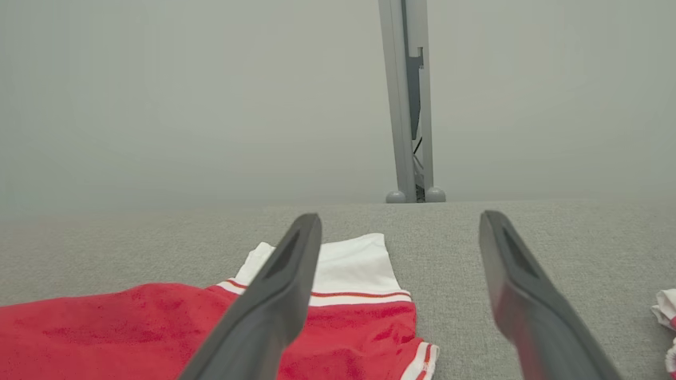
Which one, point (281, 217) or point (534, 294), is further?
point (281, 217)

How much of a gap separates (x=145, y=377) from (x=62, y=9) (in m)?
0.709

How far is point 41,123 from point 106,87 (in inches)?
6.95

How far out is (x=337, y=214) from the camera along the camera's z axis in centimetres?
45.6

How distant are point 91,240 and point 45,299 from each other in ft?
0.447

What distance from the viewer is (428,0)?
0.600m

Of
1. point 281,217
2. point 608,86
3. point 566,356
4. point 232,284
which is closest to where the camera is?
point 566,356

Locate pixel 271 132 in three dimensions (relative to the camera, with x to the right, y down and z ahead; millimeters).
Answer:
(-121, -107, 752)

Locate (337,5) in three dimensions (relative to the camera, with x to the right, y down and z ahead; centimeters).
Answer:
(-0.2, -29.2, 63.1)

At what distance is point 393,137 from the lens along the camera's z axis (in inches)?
28.15

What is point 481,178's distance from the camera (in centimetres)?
71.7

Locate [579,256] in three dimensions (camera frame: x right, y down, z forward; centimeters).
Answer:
(20.6, 5.8, 31.4)

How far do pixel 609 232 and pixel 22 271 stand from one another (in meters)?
0.584

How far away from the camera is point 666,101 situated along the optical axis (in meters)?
0.576

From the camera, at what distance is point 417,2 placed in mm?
607

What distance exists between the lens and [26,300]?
0.384 metres

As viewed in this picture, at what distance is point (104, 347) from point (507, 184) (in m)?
0.643

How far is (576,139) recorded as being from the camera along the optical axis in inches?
25.16

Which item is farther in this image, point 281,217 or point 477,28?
point 477,28

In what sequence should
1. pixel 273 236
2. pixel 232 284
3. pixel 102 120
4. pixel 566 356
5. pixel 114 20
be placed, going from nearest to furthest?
pixel 566 356 → pixel 232 284 → pixel 273 236 → pixel 114 20 → pixel 102 120

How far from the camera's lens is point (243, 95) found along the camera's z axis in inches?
28.75

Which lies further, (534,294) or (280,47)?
(280,47)

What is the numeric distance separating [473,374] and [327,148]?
560 mm
